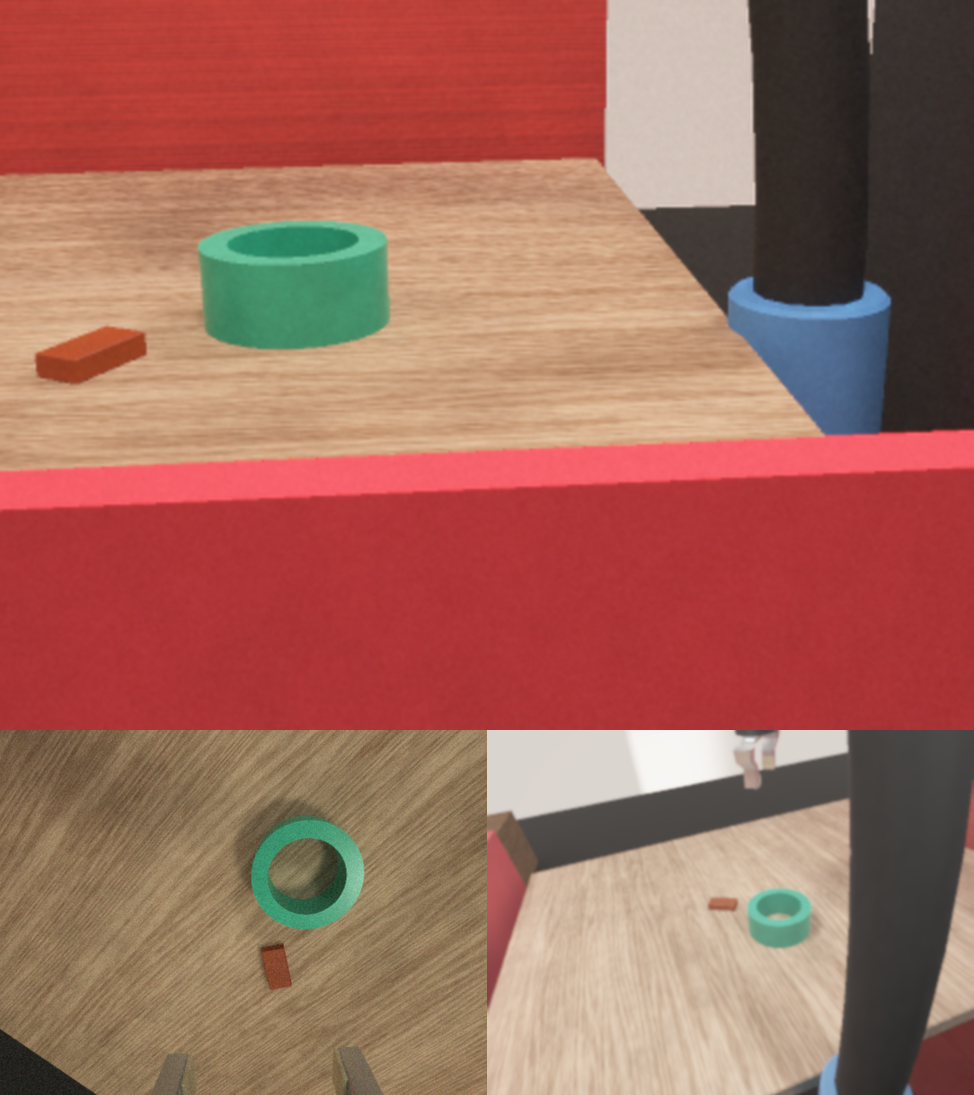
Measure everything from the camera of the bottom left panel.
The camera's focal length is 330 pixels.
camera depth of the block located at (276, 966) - 39.3 cm
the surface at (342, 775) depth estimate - 32.5 cm
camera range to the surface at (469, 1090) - 45.4 cm
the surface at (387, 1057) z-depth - 44.5 cm
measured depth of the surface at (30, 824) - 37.1 cm
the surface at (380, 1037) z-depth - 43.4 cm
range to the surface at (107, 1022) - 46.4 cm
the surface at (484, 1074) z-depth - 44.2 cm
